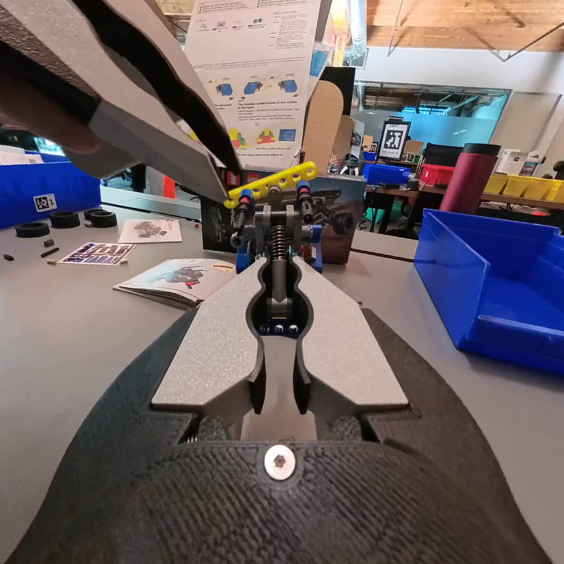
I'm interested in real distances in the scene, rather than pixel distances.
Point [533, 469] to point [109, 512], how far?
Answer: Estimated: 0.26 meters.
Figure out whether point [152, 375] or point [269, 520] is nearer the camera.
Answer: That would be point [269, 520].
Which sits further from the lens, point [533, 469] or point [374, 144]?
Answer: Point [374, 144].
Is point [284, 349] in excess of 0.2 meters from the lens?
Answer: yes
